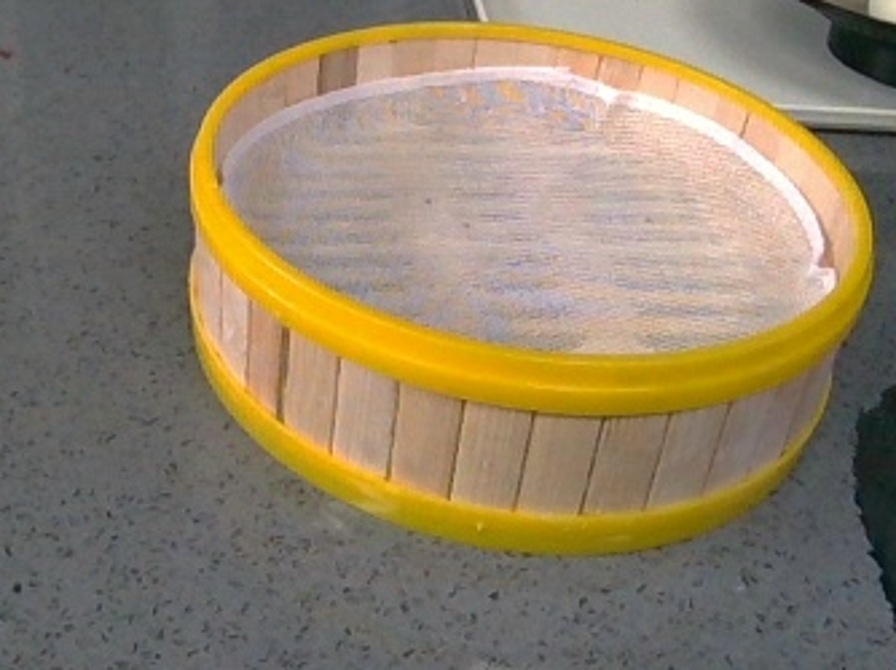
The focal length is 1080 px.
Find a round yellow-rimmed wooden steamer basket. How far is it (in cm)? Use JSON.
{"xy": [462, 438], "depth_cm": 28.0}
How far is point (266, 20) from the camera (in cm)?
61.1
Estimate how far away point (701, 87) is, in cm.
41.3
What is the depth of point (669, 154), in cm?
42.0
